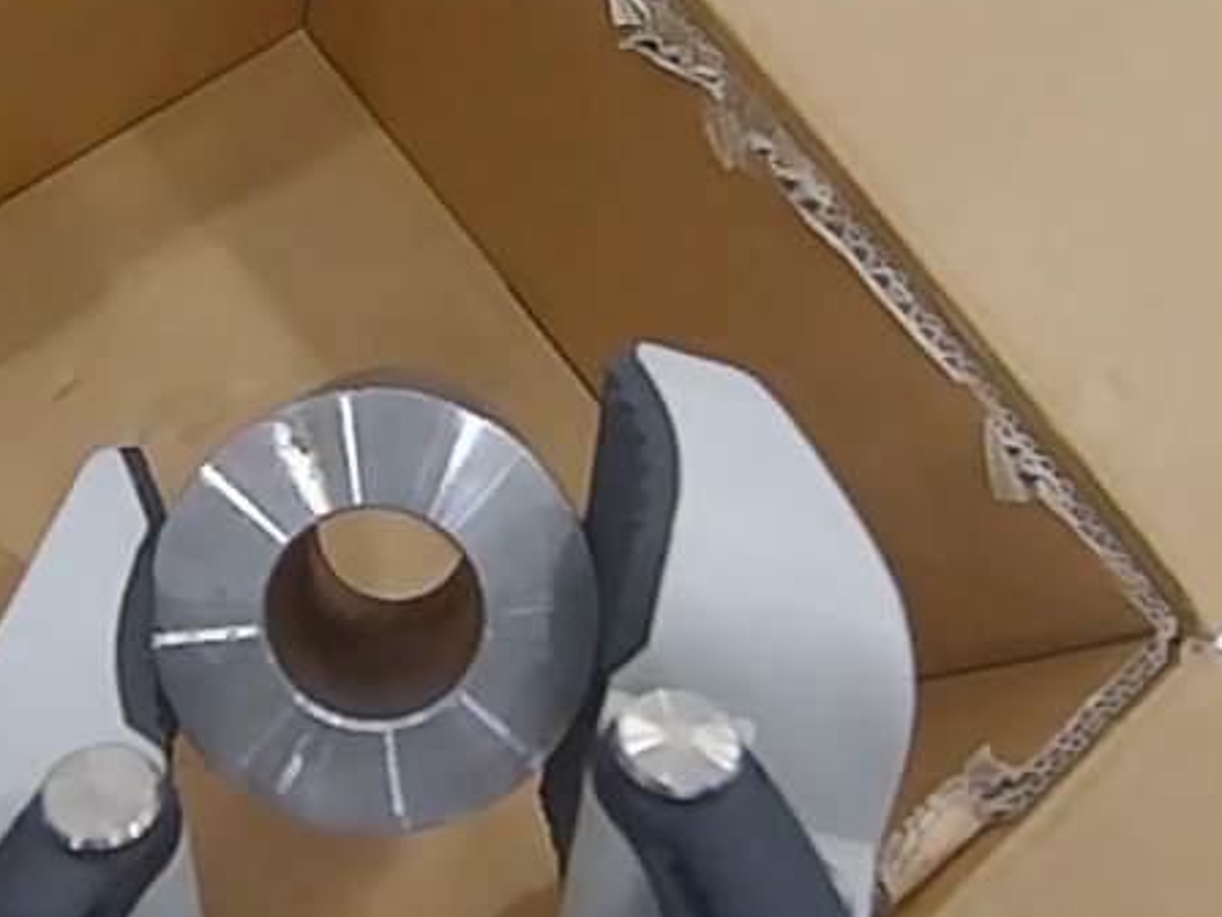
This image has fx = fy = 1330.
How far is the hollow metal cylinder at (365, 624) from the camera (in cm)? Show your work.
Actual size ≈ 3.7 cm
Edge pixels: (257, 799), (492, 422)
Size in the image = √((492 − 257)² + (799 − 422)²) = 444 px
Distance from the camera = focal length × actual size ÷ size in the image = 1330 × 3.7 ÷ 444 = 11.1 cm
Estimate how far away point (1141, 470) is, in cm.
28.4
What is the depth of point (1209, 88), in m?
0.305
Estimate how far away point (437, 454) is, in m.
0.115
